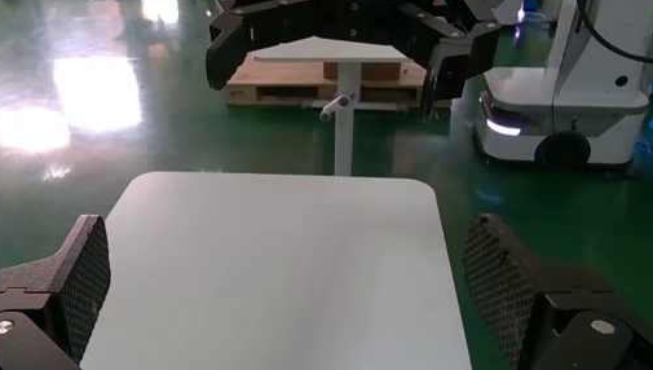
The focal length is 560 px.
Q: Depth estimate for the tabletop near [276, 311], please. Answer in m. Roughly is fine.
A: 0.7m
Q: Farther one, the spot at pixel [539, 92] or the spot at pixel [376, 259]?
A: the spot at pixel [539, 92]
Q: What is the depth value of the spot at pixel [267, 255]? Answer in m. Roughly is fine.
A: 0.8m
Q: Quick one: depth of the spot at pixel [617, 170]? Answer in m. Roughly is fine.
A: 2.4m
Q: Check if the spot at pixel [34, 164] is closer to camera than the spot at pixel [173, 268]. True or false?
A: false
Q: What depth would a depth sensor at the camera report for the spot at pixel [582, 110]? Answer in m. Roughly is fine.
A: 2.2m
Q: What's the as-the-crow-flies distance from the spot at pixel [376, 259] to the tabletop near [276, 311]? Answer in m. Roughly is fine.
A: 0.2m
